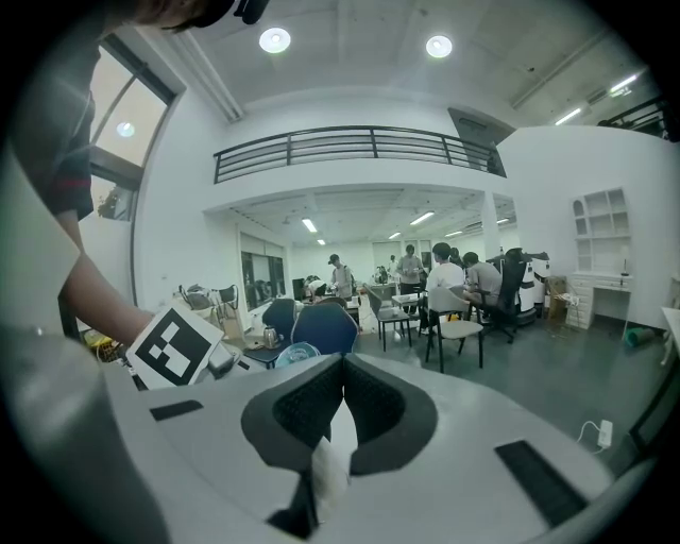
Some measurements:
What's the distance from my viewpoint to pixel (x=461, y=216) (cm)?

It's roughly 485.8 cm from the lens.

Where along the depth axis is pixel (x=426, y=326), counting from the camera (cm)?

The depth is 236.7 cm.

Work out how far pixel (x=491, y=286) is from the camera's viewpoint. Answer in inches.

The depth is 69.6 in.

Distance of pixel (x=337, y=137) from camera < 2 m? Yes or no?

No

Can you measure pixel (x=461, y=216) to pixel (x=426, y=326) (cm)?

Estimated: 485.3 cm.

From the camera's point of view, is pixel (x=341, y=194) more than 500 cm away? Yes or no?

No

